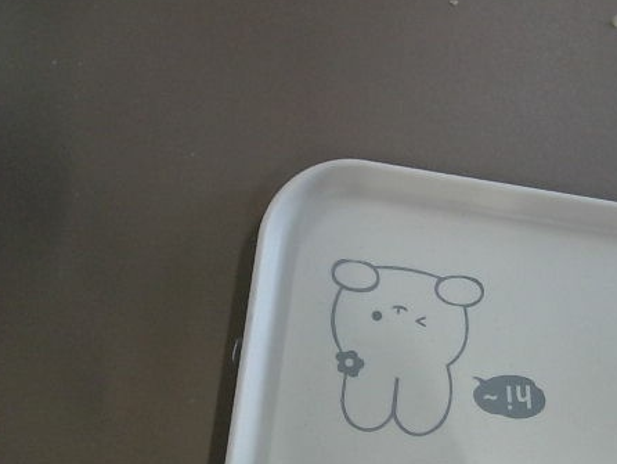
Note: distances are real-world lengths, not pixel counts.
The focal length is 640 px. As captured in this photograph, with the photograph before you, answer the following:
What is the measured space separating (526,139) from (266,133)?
106 mm

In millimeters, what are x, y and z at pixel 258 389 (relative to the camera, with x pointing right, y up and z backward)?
(-18, -57, -232)

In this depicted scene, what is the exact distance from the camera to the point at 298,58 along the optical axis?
0.862 ft

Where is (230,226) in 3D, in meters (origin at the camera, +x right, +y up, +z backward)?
(-0.030, 0.002, -0.247)

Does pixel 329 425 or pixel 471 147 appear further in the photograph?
pixel 471 147

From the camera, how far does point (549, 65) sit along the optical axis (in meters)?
0.271

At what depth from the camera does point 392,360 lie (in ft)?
0.791

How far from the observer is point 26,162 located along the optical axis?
0.246 m

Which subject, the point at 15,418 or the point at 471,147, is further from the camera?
the point at 471,147

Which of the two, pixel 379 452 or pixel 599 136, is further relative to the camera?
pixel 599 136

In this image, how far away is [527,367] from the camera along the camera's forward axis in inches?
9.64

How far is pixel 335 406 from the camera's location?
23.6 centimetres

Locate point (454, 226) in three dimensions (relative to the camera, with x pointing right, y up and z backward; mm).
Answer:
(58, 2, -253)

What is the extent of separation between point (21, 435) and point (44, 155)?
0.334 ft

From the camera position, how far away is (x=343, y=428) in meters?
0.235

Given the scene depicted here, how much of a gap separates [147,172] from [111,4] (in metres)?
0.069

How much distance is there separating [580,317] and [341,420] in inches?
4.08

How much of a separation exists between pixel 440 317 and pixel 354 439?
0.057 metres

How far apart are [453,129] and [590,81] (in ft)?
0.213

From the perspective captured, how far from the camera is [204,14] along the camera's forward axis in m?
0.263

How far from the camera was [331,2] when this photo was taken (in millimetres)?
269
